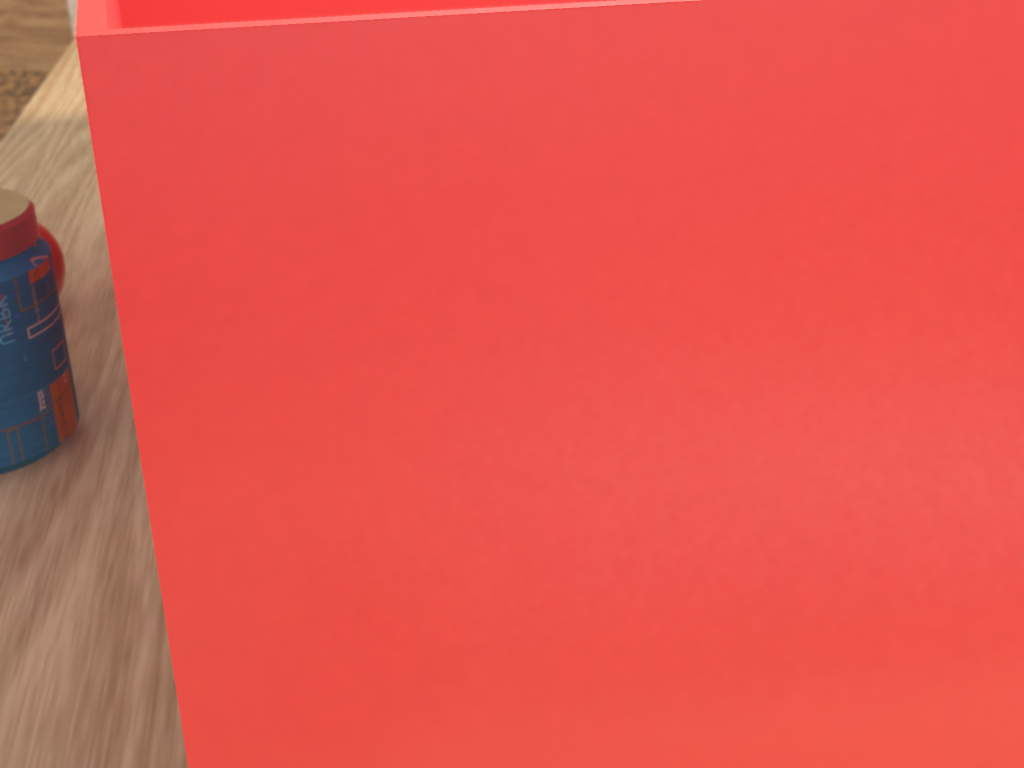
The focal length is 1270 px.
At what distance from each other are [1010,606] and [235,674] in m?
0.189

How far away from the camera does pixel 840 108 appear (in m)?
0.242

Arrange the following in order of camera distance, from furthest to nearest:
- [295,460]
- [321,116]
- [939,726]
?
[939,726] → [295,460] → [321,116]

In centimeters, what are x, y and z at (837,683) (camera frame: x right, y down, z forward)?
(7.9, 7.3, 30.9)

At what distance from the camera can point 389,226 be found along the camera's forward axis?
226 millimetres

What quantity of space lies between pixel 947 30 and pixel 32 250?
378 millimetres

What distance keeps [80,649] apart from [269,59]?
0.267m

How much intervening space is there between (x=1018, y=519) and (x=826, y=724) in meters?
0.068

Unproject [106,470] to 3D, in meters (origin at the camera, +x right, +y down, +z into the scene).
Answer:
(-0.165, 0.035, 0.517)

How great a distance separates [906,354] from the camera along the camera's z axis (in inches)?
10.71

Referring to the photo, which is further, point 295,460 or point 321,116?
point 295,460

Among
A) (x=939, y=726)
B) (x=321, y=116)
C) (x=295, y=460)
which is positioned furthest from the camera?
(x=939, y=726)

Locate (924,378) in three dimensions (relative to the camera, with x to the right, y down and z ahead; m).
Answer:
(0.090, -0.001, 0.276)

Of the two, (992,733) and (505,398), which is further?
(992,733)

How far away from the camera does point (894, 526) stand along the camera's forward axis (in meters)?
0.292

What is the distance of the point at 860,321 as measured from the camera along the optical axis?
0.265m

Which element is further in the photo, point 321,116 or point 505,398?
point 505,398

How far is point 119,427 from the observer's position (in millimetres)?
551

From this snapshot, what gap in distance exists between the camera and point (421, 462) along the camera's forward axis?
0.816ft

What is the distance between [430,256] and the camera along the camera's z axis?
0.758 feet

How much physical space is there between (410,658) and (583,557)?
0.042 metres

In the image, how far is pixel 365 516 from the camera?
0.821 ft

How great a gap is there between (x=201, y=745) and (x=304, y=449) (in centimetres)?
7.1
